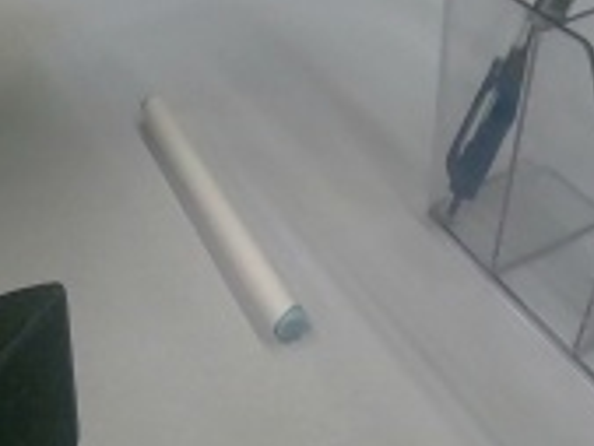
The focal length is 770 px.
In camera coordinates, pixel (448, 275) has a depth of 272 millimeters.
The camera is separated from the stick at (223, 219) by 283 millimeters.
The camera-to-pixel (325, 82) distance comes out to 365 millimeters.
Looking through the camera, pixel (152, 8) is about 425 millimeters away.
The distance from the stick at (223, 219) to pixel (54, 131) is 111 millimeters.
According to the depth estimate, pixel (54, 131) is 347 millimeters from the camera.
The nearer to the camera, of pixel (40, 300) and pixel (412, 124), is pixel (40, 300).
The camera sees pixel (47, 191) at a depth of 317 millimeters.
